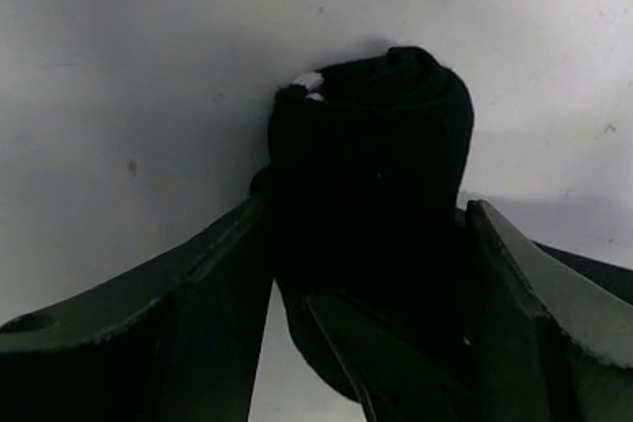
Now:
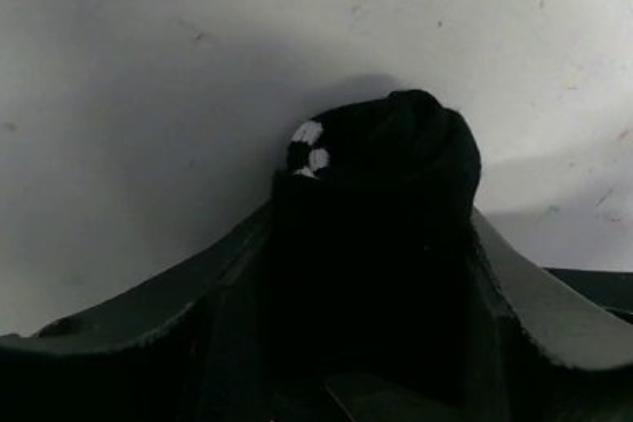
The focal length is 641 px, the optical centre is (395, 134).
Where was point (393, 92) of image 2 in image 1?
moved
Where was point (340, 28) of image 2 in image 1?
out of view
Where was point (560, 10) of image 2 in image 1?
out of view
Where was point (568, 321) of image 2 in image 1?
on the gripper
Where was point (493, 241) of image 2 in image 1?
on the gripper
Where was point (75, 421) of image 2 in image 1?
on the gripper
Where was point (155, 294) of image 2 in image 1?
on the gripper
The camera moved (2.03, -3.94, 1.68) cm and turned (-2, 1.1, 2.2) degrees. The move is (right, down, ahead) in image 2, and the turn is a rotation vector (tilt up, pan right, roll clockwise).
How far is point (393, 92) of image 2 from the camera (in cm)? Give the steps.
Match in image 1: it moved, so can't triangulate
Depth ≈ 15.2 cm
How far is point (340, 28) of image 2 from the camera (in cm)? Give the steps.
Match in image 1: out of view, so can't triangulate
Depth ≈ 13.7 cm
